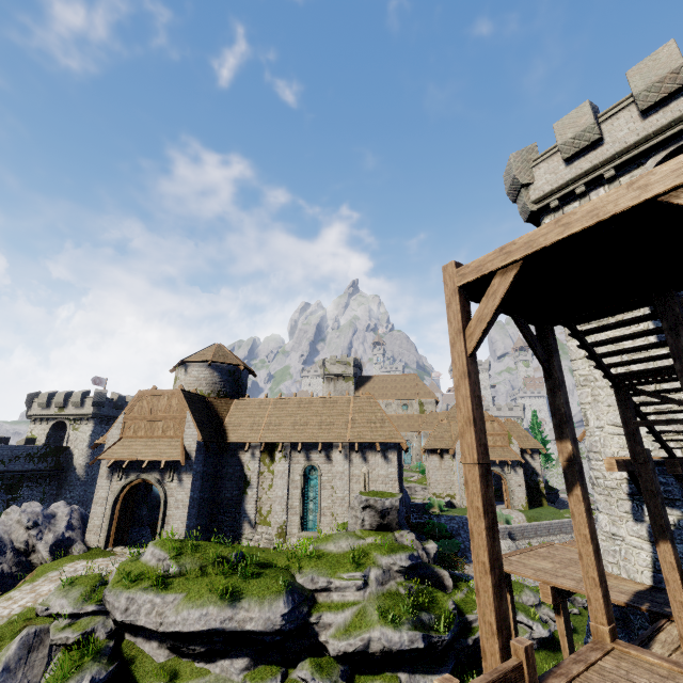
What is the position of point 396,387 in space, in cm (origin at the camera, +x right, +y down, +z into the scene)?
(1051, 888, 6531)

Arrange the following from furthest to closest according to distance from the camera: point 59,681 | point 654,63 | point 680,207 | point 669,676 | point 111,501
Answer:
point 111,501
point 654,63
point 59,681
point 669,676
point 680,207

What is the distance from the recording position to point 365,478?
68.9ft

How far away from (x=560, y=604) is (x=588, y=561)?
5.89 meters

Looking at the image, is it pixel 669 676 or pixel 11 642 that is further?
pixel 11 642

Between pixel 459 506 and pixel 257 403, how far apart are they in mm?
26676

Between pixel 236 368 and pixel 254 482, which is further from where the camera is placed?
pixel 236 368

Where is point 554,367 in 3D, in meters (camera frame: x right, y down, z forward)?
(4.33, 0.53, 6.94)

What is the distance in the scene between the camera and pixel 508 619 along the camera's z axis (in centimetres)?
435

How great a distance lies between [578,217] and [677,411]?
662 centimetres

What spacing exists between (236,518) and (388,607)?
11.6 meters

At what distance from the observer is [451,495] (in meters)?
38.4

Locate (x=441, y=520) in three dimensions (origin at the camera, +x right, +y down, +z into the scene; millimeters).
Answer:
(8715, 15613, 29828)

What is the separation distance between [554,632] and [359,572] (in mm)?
12733

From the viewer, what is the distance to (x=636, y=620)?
9.81m

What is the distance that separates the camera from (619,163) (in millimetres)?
12773

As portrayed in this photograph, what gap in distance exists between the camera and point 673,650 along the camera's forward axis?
6.63 m

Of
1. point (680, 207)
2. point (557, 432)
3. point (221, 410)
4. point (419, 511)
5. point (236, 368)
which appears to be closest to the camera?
point (680, 207)

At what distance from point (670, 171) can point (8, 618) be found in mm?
23848

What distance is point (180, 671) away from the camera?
40.0 ft

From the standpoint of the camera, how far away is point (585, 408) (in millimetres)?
12609

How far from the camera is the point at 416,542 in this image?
17438 mm

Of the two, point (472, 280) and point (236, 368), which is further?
point (236, 368)
